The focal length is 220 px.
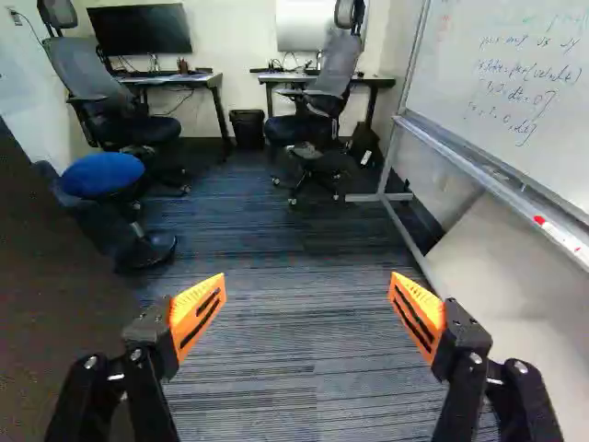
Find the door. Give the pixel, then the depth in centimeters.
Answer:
(54, 321), 48.2 centimeters

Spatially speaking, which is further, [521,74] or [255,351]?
[255,351]

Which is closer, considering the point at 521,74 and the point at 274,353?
the point at 521,74

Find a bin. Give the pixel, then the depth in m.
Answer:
(248, 127), 2.372 m

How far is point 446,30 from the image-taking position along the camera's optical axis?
898 millimetres

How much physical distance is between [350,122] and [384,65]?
2.018ft

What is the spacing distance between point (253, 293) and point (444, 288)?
970mm

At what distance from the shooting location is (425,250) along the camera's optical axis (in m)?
1.359

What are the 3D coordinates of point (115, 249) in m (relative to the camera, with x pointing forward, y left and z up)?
(1.291, 1.108, -0.117)

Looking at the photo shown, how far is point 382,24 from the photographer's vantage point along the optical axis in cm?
209.3

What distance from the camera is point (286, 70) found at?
7.072ft

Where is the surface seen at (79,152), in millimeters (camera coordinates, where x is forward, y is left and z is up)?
(1946, 2016, 697)

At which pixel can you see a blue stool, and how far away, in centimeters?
[101,175], 92.7 centimeters

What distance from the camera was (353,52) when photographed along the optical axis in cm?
131.8

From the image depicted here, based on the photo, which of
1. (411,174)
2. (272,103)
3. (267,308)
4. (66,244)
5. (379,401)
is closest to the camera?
(66,244)

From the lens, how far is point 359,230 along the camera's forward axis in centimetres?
151.7

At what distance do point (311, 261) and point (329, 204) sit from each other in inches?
24.16

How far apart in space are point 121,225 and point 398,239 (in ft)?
6.095

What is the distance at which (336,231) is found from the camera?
150.8cm

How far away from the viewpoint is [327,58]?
1.455m
